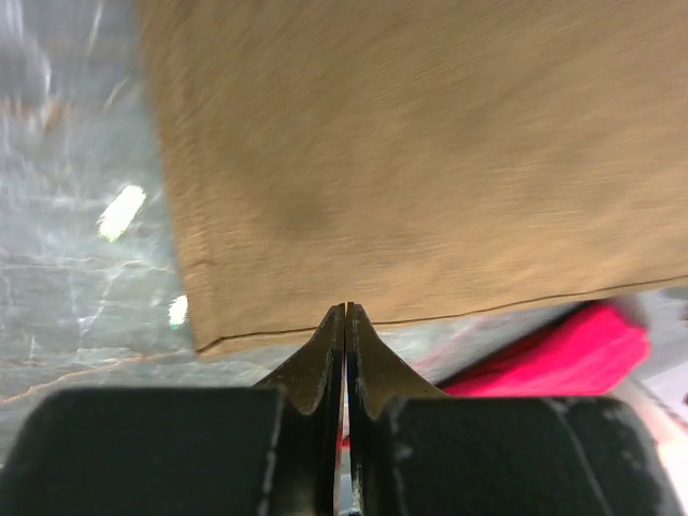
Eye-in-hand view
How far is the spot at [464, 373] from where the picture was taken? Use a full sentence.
The spot at [464, 373] lies at roughly 359 millimetres from the camera.
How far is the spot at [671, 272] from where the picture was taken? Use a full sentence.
The spot at [671, 272] lies at roughly 312 millimetres from the camera.
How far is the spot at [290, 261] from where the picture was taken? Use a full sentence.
The spot at [290, 261] lies at roughly 164 millimetres from the camera.
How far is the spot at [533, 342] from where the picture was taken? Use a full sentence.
The spot at [533, 342] lies at roughly 328 millimetres from the camera.
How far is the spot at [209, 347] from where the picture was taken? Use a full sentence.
The spot at [209, 347] lies at roughly 203 millimetres from the camera.
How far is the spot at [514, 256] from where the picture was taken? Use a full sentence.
The spot at [514, 256] lies at roughly 215 millimetres from the camera.
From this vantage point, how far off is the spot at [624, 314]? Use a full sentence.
The camera sees the spot at [624, 314] at a depth of 368 millimetres.
